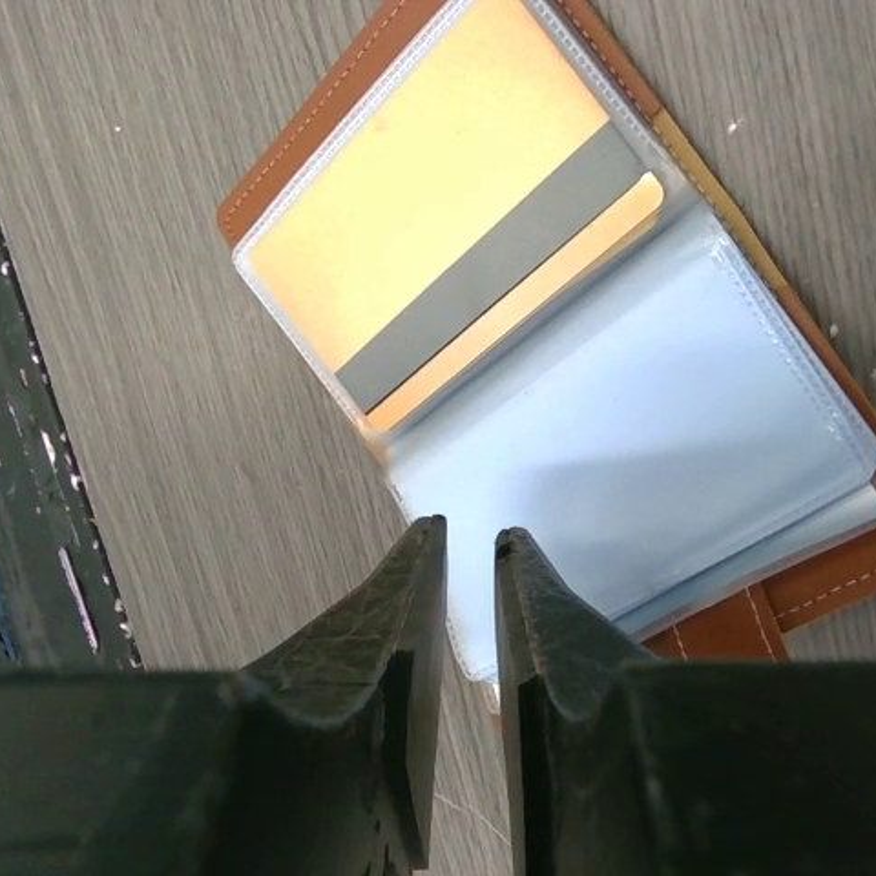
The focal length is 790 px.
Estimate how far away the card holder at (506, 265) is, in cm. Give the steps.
Real size ≈ 9.7 cm
Edge pixels: (378, 455), (749, 230)
Size in the image = √((749 - 378)² + (455 - 230)²) = 434 px
Distance = focal length · real size / size in the image = 790 · 9.7 / 434 = 17.7 cm
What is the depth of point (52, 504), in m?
0.265
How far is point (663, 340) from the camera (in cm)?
15.7
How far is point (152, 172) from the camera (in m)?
0.213
